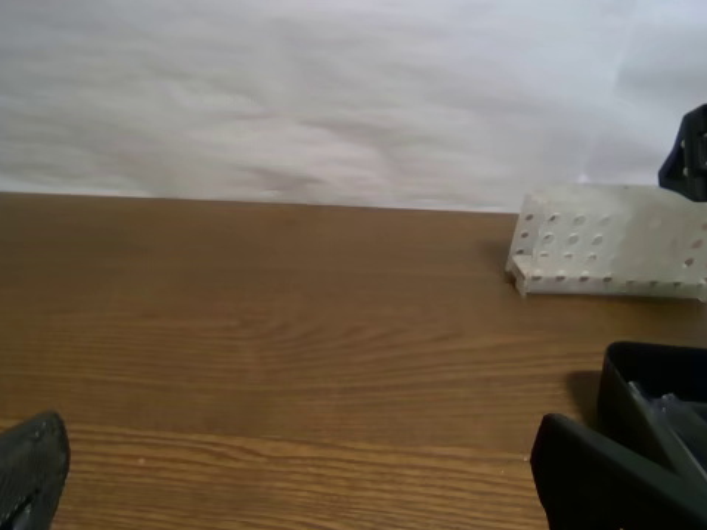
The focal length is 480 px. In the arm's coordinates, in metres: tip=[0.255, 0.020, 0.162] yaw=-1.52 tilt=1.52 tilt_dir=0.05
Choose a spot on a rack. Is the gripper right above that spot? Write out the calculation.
Rack: at (625, 241)
Going straight down, the gripper lands: below the image
Error right in the image: about 0.289 m
Error up in the image: about 0.327 m
Image right, in the arm's axes = (cos(yaw), sin(yaw)) = (cos(-1.52), sin(-1.52)) = (0.051, -0.999)
Image up, in the arm's axes = (-sin(yaw), cos(yaw)) = (0.999, 0.051)
Move = error right * image right + error up * image up = 0.289 * (0.051, -0.999) + 0.327 * (0.999, 0.051) = (0.341, -0.272) m
Target = tip + move = (0.255, 0.020) + (0.341, -0.272) = (0.596, -0.252) m
Length of the move = sqrt(0.341^2 + (-0.272)^2) = 0.436 m
Lined up (within 0.02 m)? 0.436 >= 0.02, so no
